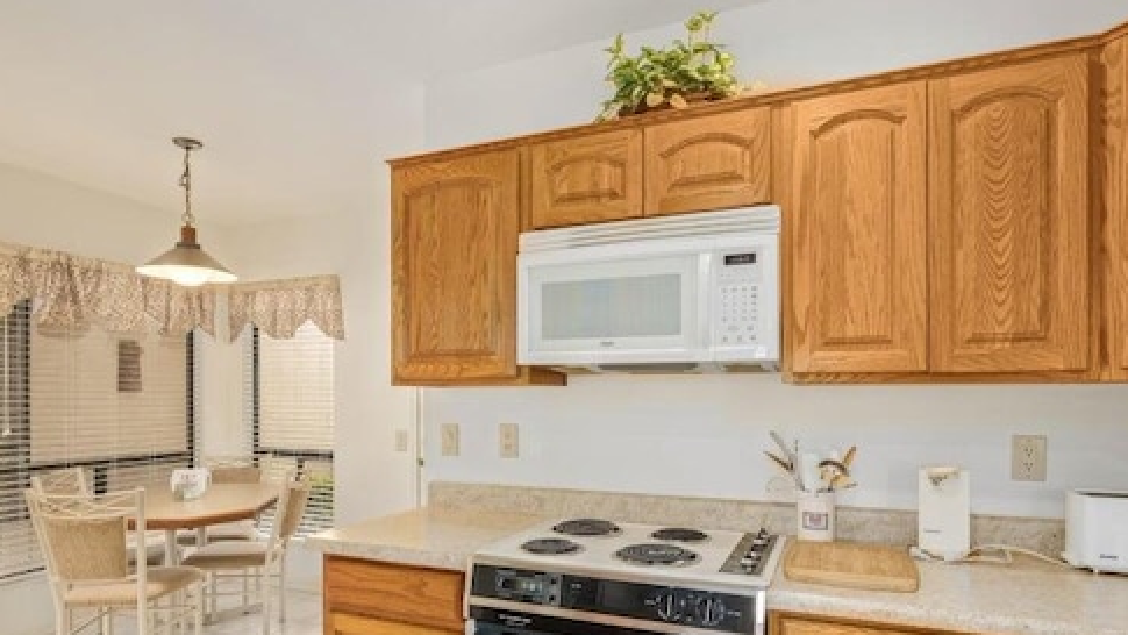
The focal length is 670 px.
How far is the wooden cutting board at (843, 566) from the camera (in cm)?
168.7
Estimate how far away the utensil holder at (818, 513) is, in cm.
196.0
